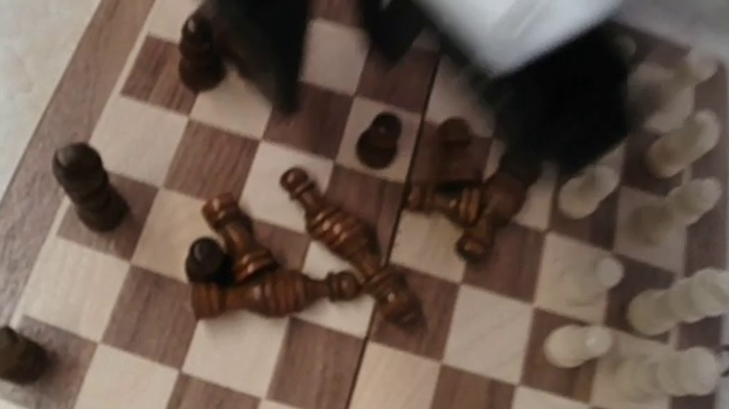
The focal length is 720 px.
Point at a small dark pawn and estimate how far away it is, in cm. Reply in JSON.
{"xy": [377, 145], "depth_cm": 26.0}
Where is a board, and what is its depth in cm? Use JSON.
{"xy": [141, 377], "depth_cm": 23.6}
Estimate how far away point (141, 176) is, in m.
0.268
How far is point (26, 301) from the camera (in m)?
0.245
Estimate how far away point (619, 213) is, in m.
0.275
